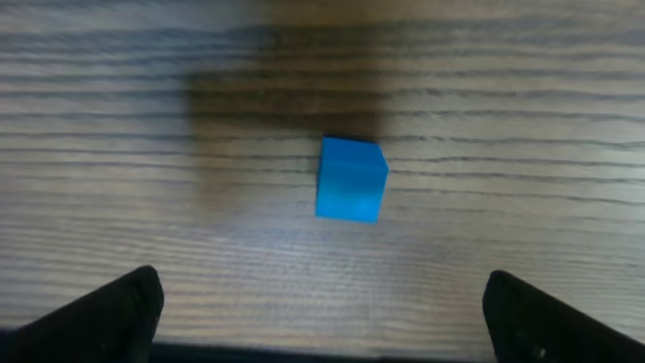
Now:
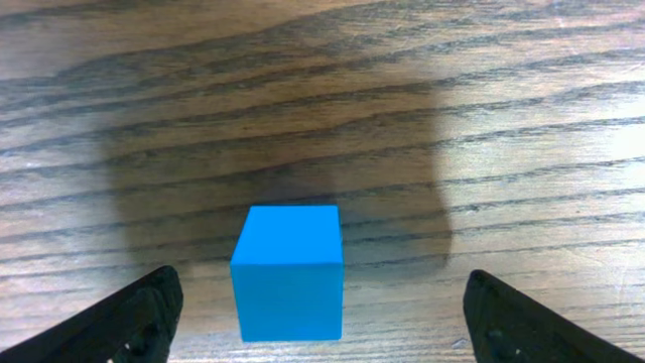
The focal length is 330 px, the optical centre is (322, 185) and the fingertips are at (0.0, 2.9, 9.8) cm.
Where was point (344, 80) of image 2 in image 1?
[399, 63]
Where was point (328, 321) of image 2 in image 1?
[370, 208]
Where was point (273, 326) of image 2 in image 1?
[339, 206]
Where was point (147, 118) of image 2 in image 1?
[273, 68]
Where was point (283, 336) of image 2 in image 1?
[344, 214]
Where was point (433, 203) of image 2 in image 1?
[440, 152]
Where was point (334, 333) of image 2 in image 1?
[372, 217]
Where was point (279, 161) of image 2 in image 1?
[348, 110]
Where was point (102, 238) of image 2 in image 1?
[219, 145]
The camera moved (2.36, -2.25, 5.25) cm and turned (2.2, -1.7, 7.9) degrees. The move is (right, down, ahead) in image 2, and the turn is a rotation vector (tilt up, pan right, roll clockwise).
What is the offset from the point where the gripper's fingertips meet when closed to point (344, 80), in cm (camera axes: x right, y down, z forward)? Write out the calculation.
Same point in image 1: (399, 63)
Lens distortion: small
Without the rotation = (399, 63) rotated by (-2.2, 1.7, -7.9) degrees = (392, 66)
Shift in x = 392 - 344 = 48 px
Pixels from centre = 392 - 322 = 70 px
Depth = (focal length × move right - pixels from centre × move ahead) / shift = (330 × 2.36 - 70 × 5.25) / 48 = (778.8 - 367.5) / 48 = 411.3 / 48 = 8.6 cm
Right of the camera = (x - centre x) × depth / focal length = (344 - 322) × 8.6 / 330 = 0.6 cm
Down from the camera = (y - centre y) × depth / focal length = (80 - 185) × 8.6 / 330 = -2.7 cm
Offset = (right, down, depth) - fingertips = (0.6, -2.7, 8.6) - (0.0, 2.9, 9.8) = (0.6, -5.6, -1.2) cm
Would the fingertips close on that exact spot? no
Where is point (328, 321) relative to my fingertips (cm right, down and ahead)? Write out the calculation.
Same point in image 1: (370, 208)
Lens distortion: small
Without the rotation = (370, 208) rotated by (-2.2, 1.7, -7.9) degrees = (384, 213)
Shift in y = 213 - 321 = -108 px
Pixels from centre = 213 - 185 = 28 px
Depth = (focal length × move down - pixels from centre × move ahead) / shift = (330 × (-2.25) - 28 × 5.25) / (-108) = (-742.5 - 147) / (-108) = -889.5 / (-108) = 8.2 cm
Right of the camera = (x - centre x) × depth / focal length = (328 - 322) × 8.2 / 330 = 0.1 cm
Down from the camera = (y - centre y) × depth / focal length = (321 - 185) × 8.2 / 330 = 3.4 cm
Offset = (right, down, depth) - fingertips = (0.1, 3.4, 8.2) - (0.0, 2.9, 9.8) = (0.1, 0.5, -1.6) cm
Would the fingertips close on that exact spot? yes
